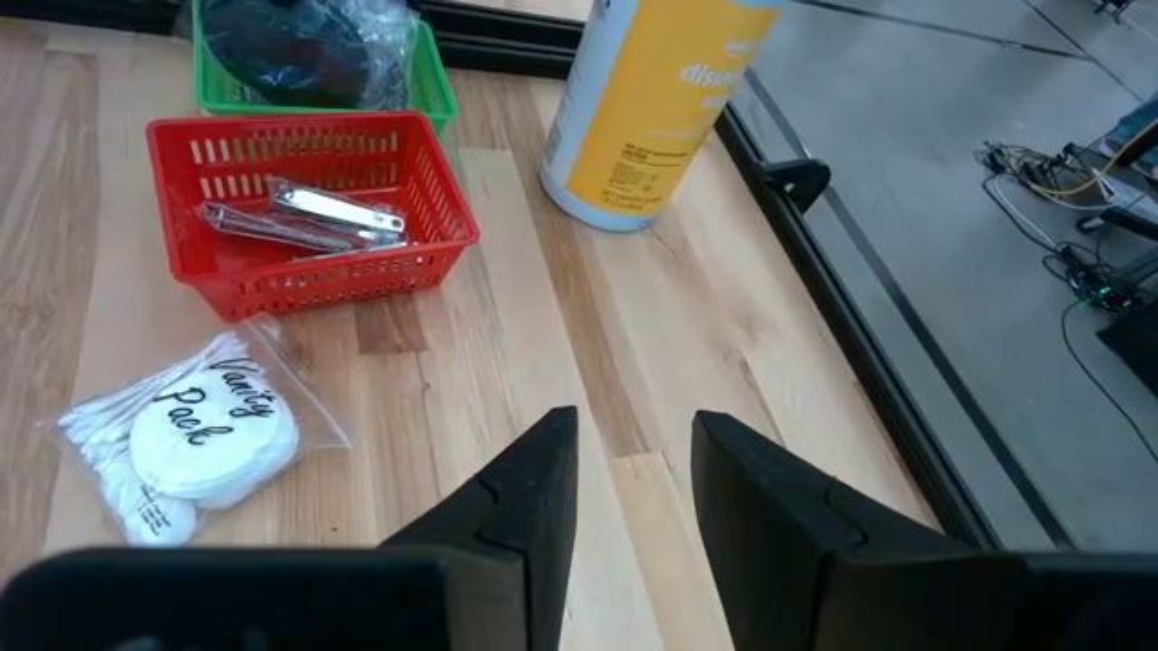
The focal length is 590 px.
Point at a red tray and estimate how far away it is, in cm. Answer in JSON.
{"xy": [359, 154], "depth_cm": 38.4}
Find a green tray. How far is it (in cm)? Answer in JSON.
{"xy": [219, 91], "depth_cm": 36.0}
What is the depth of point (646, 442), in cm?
36.4
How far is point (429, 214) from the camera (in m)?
0.38
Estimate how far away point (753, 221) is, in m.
0.53
